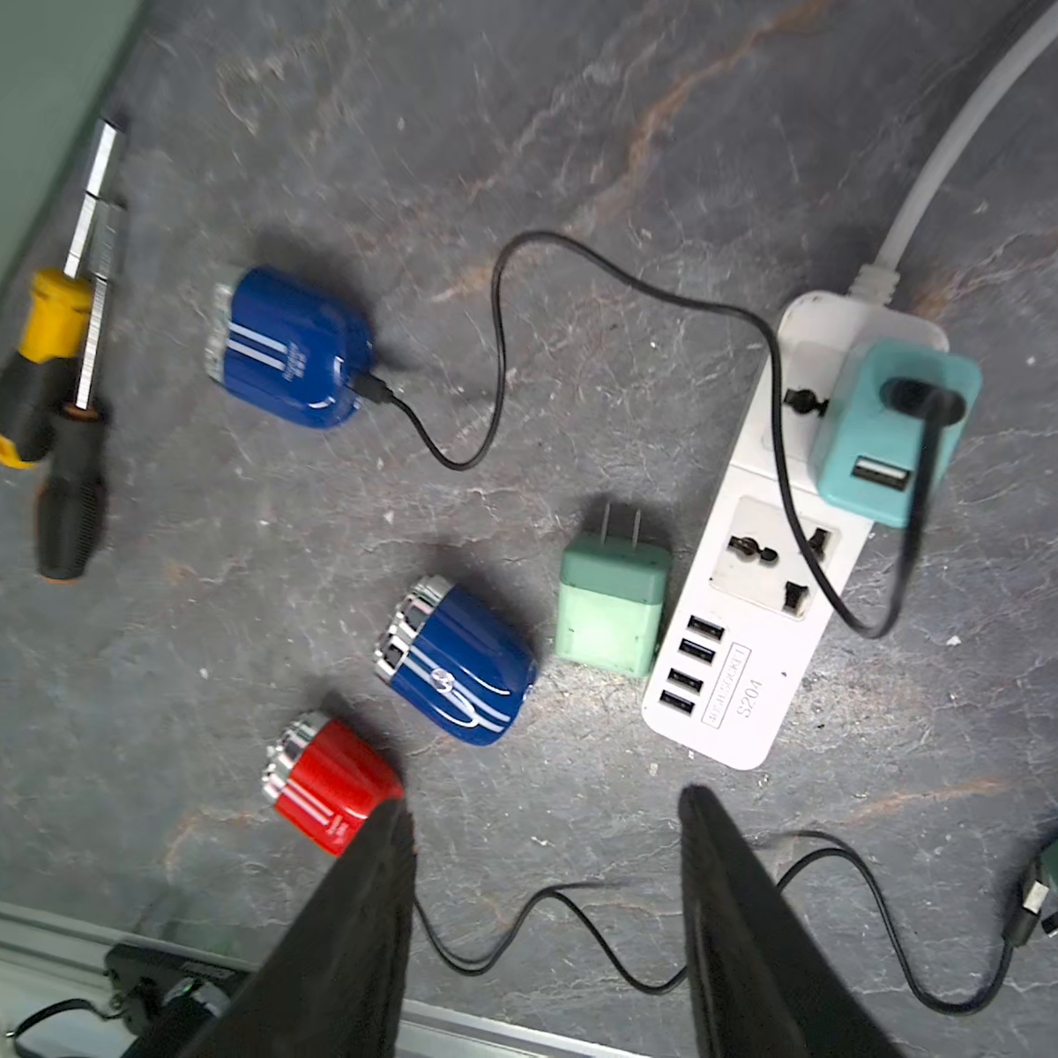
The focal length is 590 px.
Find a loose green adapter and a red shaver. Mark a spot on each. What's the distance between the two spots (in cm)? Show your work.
Loose green adapter: at (610, 596), depth ≈ 23.2 cm
Red shaver: at (331, 783), depth ≈ 29.8 cm
Gap across the image ≈ 16.4 cm
Depth gap = 29.8 − 23.2 = 6.6 cm
Distance = √(gap across the image² + depth gap²) = √(16.4² + 6.6²) = 17.7 cm
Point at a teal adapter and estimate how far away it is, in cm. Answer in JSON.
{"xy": [899, 430], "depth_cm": 14.6}
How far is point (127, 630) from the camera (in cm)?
36.9
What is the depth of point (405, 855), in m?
0.090
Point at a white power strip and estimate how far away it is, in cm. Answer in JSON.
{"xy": [763, 587], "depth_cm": 21.0}
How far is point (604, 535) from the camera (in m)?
0.240
